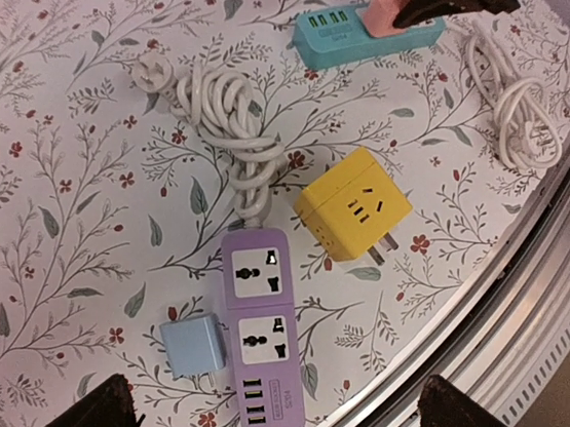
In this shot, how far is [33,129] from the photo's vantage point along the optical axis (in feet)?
0.915

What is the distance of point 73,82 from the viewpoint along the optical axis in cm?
29.0

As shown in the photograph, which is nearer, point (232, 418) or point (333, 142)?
point (232, 418)

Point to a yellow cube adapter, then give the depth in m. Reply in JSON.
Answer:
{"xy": [353, 216], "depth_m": 0.231}

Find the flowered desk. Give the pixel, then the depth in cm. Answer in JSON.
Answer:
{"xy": [42, 216], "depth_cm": 26.7}

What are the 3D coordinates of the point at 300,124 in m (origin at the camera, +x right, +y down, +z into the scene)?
(0.014, -0.078, 0.302)

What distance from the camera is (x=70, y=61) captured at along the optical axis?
29.4cm

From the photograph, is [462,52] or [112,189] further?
[462,52]

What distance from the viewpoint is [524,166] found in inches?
11.99

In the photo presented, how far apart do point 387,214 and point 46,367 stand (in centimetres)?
31.7

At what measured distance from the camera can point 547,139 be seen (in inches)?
11.17

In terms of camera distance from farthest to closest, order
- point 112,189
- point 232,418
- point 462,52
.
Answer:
point 462,52, point 112,189, point 232,418

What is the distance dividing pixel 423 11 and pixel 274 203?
0.200 metres

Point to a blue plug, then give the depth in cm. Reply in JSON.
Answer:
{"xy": [193, 349], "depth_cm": 23.7}

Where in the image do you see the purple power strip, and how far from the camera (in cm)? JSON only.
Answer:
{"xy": [263, 328], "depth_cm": 24.1}

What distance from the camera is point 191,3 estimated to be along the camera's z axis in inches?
12.44

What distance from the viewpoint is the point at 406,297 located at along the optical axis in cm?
28.5

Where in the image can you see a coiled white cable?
(228, 113)

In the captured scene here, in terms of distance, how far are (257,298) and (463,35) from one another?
370 millimetres

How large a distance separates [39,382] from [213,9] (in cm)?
40.4

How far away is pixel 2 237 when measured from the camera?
259 millimetres

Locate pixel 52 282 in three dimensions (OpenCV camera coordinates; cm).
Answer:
(-20.5, 6.1, 25.8)
